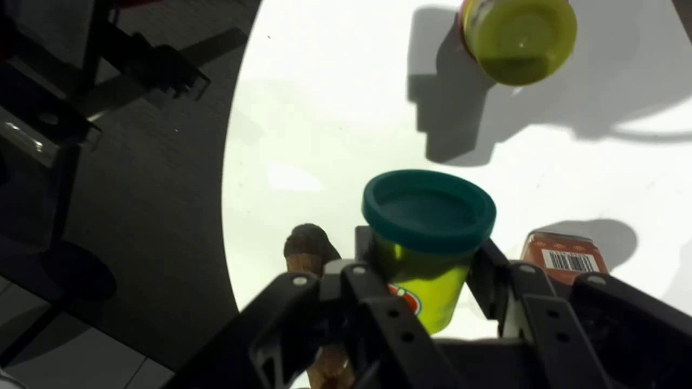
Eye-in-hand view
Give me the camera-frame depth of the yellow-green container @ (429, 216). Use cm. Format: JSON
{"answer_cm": 15.8}
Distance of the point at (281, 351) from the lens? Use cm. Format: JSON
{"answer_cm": 10.2}
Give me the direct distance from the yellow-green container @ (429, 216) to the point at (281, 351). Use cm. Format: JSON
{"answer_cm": 8.2}
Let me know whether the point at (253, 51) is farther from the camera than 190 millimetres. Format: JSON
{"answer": true}
